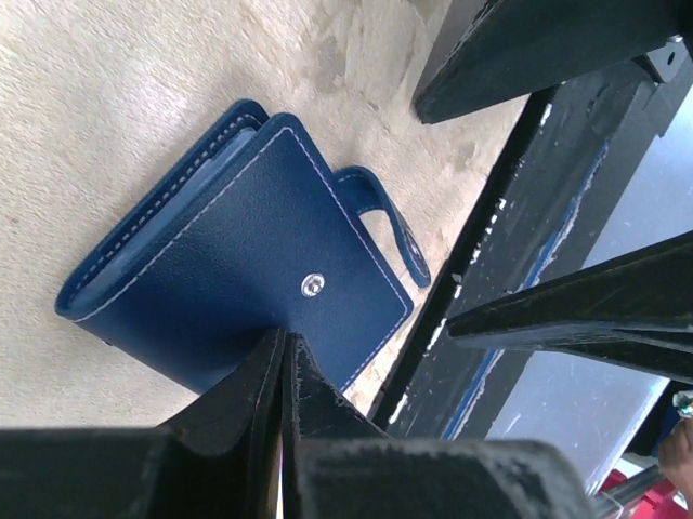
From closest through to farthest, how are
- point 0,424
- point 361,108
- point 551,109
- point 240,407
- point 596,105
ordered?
point 240,407 < point 0,424 < point 361,108 < point 551,109 < point 596,105

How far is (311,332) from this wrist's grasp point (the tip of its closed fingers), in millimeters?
13

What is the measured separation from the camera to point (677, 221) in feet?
1.243

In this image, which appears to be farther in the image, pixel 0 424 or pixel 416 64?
pixel 416 64

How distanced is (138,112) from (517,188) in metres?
0.175

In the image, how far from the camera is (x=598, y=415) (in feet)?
1.609

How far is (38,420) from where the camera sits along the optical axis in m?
0.125

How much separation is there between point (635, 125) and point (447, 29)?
6.41 inches

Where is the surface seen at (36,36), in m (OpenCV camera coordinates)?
(-0.065, -0.047, 0.091)

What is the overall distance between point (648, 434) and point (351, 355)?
2.935 feet

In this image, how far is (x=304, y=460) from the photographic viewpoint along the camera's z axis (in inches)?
1.25

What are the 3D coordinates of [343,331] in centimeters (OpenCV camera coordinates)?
(-0.1, 2.6, 16.6)

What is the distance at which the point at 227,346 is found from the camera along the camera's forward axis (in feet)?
0.455

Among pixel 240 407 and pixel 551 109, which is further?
pixel 551 109

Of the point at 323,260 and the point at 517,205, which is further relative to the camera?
the point at 517,205

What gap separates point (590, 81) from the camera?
0.745 feet

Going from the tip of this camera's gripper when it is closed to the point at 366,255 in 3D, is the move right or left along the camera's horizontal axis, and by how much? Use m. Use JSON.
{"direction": "right", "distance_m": 0.026}

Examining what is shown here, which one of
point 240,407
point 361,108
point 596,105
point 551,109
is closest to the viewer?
point 240,407

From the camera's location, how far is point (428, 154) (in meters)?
0.183

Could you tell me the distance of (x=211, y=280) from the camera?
12.6 cm

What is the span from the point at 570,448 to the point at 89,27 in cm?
52.8

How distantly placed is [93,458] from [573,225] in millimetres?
283

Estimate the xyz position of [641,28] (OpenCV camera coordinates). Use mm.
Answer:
(85, -67, 140)

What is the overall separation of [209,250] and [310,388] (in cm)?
5.0

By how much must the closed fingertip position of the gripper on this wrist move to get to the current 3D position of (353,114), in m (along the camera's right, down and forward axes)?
(0.022, -0.073, 0.005)

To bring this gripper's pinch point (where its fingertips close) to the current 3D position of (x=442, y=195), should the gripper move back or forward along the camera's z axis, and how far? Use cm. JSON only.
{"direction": "forward", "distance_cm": 5.2}

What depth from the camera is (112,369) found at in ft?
0.438
